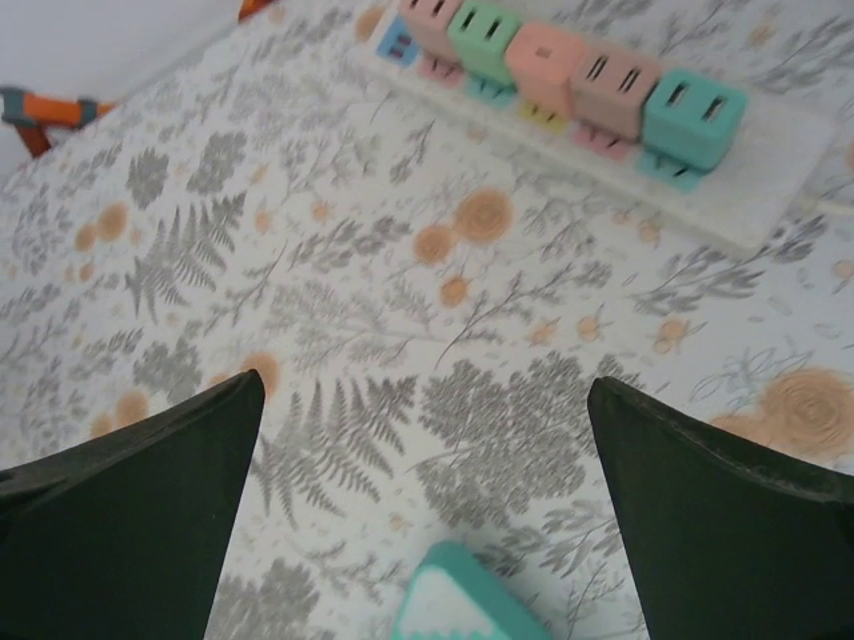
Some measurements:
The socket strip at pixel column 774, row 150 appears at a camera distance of 10.7 in.
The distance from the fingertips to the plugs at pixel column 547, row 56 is 8.7 in.
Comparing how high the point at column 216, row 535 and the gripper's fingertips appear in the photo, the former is lower.
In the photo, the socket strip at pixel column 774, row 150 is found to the right of the gripper.
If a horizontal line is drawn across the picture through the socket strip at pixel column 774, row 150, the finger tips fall below it.
